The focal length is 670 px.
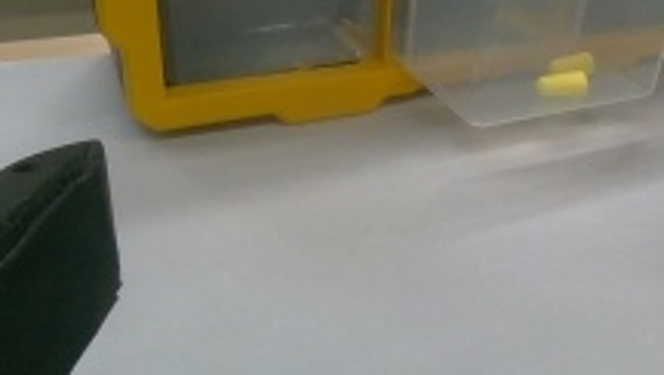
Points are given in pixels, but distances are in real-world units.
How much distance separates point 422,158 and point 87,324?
9.97 inches

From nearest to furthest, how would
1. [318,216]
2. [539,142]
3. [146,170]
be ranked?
1. [318,216]
2. [146,170]
3. [539,142]

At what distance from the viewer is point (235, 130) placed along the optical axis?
1.117 ft

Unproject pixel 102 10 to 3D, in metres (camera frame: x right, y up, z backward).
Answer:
(-0.100, 0.078, -0.288)

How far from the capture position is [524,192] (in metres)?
0.300

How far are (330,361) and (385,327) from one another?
0.024m

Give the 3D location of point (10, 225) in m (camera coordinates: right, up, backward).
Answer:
(-0.031, -0.004, -0.067)

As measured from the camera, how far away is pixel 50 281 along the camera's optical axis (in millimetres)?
74

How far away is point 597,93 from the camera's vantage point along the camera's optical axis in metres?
0.318

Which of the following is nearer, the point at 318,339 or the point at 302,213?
the point at 318,339

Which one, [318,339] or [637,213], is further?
[637,213]

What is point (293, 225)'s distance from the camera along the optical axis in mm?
274

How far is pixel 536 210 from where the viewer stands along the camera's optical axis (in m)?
0.290

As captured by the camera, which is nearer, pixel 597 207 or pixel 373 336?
pixel 373 336

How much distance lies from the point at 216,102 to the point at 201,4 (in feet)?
0.157

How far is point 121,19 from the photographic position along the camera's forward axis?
288 mm

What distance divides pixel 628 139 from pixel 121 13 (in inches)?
10.32

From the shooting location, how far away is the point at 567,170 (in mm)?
319

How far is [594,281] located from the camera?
0.820ft

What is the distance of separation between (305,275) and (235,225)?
0.042 m

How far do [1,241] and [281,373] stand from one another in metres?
0.155

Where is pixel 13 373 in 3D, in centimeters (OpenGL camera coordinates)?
(-3.2, -1.8, -7.0)

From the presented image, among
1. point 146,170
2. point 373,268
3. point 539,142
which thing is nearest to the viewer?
point 373,268
